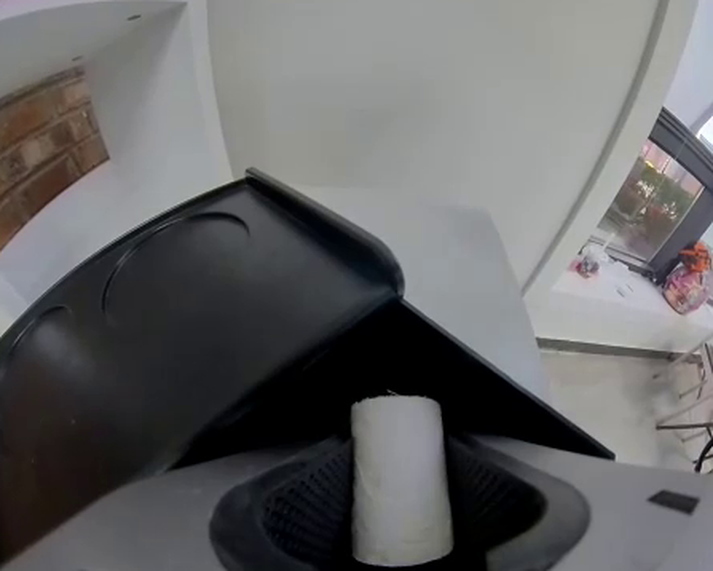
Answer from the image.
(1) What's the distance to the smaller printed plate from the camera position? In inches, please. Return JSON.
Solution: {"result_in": null}
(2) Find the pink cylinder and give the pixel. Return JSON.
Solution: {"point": null}
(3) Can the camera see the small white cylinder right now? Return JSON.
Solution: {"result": true}
